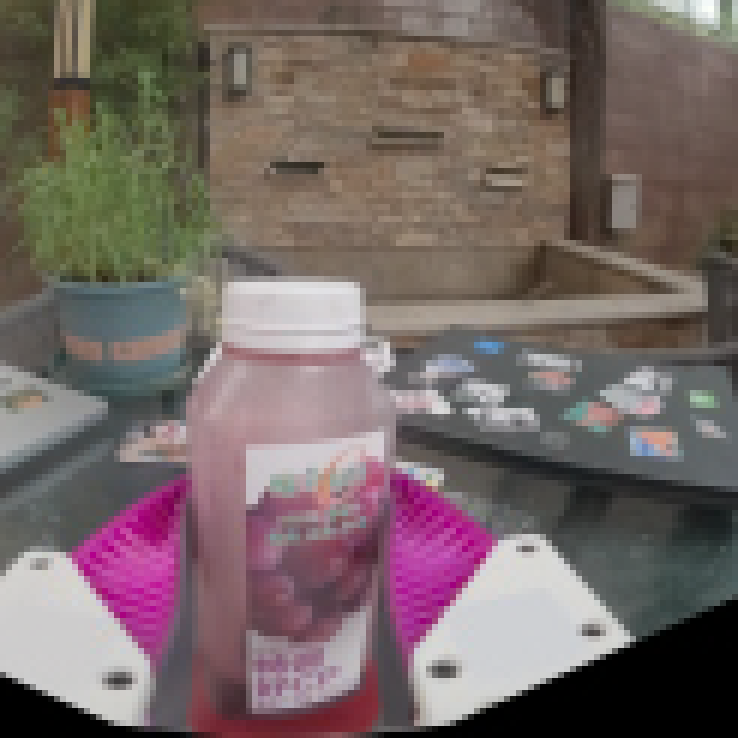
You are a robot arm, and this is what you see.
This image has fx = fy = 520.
The point at (543, 471) and the point at (15, 531): which is further from the camera?
The point at (543, 471)

Estimate depth: the desk seen at (633, 501).
About 0.34 m

how far apart the desk seen at (633, 501) and the point at (147, 231)
About 0.46 m

Could you estimate how far the point at (537, 177) is from the camera?
About 3.58 m

What's the depth to the point at (465, 177)?
About 3.42 m

Find the depth of the point at (411, 27).
About 2.96 m

